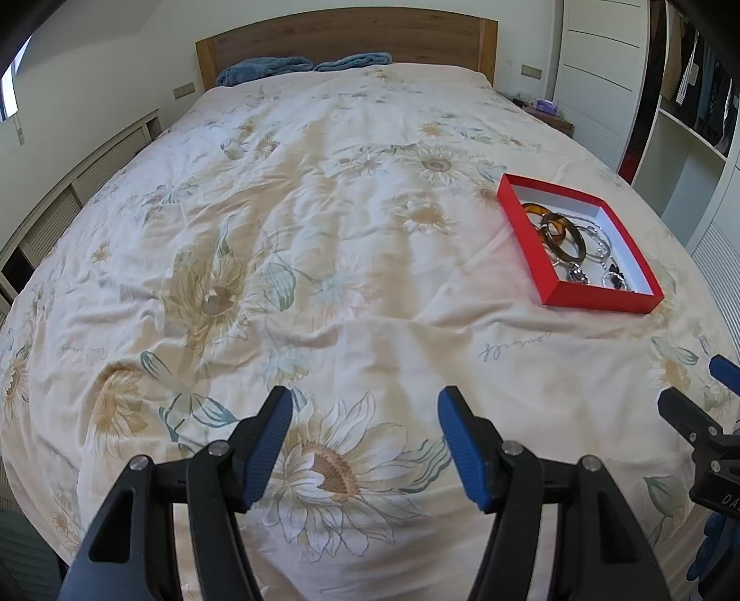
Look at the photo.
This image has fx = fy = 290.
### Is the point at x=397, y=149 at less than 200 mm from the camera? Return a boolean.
false

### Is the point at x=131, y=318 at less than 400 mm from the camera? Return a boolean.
true

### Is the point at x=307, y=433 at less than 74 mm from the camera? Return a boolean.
false

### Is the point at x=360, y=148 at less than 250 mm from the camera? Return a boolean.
false

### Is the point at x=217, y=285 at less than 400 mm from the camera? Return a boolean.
true

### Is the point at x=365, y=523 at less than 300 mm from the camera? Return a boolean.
true

